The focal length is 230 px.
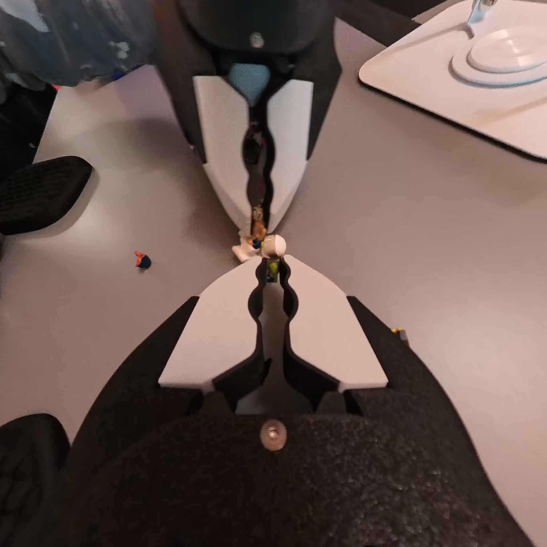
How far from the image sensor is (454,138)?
190 millimetres

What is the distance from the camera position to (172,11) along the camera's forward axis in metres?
0.105

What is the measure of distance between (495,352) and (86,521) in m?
0.174

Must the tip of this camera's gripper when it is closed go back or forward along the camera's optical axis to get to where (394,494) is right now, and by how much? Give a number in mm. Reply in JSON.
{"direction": "back", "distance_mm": 103}

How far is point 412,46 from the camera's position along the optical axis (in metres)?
0.251

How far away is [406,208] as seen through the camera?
0.573ft

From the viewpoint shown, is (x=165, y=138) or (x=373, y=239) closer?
(x=373, y=239)

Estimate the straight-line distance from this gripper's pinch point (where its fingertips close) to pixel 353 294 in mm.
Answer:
61

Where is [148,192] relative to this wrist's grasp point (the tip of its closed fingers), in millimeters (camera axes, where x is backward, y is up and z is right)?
(-131, 88, -150)

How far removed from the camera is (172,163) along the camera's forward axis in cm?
28.8

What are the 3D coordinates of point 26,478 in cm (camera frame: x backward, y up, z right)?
(-14.7, -13.1, -15.8)

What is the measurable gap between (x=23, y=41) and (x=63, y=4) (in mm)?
52

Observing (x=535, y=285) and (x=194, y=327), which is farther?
(x=535, y=285)

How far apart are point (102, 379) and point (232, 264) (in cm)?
13.8

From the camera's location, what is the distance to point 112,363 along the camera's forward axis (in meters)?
0.186

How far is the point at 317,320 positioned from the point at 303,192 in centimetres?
15.7

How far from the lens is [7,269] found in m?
0.286

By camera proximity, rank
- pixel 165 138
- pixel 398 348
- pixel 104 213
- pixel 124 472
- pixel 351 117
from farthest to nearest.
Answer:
pixel 165 138 > pixel 104 213 > pixel 351 117 > pixel 398 348 > pixel 124 472

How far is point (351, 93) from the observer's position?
0.826 ft

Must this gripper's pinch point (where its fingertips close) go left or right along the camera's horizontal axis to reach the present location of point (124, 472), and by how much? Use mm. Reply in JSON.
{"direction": "left", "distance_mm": 29}

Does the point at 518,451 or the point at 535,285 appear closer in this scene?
the point at 518,451

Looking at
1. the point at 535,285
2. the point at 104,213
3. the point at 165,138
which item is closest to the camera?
the point at 535,285

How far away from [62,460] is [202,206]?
8.82 inches

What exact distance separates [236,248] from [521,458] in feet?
0.643

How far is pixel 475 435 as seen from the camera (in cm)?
11.2

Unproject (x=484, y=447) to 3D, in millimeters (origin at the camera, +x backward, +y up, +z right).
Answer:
(-110, -83, 101)

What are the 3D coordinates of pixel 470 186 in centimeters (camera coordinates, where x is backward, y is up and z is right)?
(-16.8, 6.4, 14.4)
